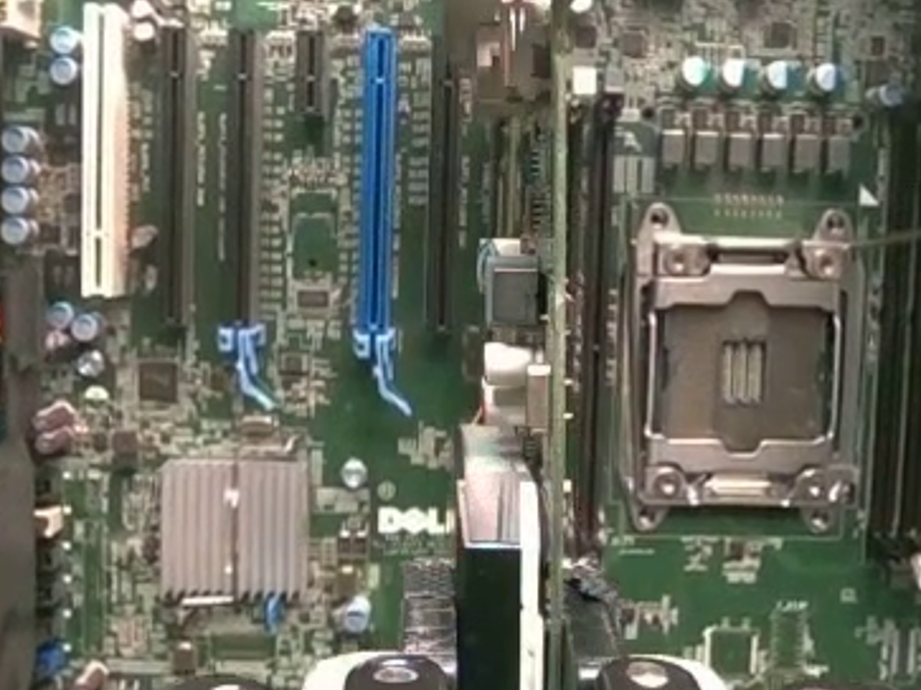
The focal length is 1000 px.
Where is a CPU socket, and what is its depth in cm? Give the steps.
Pixel: (739, 381)
Opposite edges: (736, 506), (744, 237)
Apparent size = sqrt((744 - 736)^2 + (506 - 237)^2) = 269 px
Actual size: about 8.4 cm
Depth = focal length * actual size / apparent size = 1000 * 8.4 / 269 = 31.2 cm
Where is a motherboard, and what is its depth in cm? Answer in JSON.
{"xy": [293, 224], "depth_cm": 30.9}
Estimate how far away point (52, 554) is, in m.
0.31
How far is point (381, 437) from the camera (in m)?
0.31
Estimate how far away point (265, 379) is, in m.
0.31
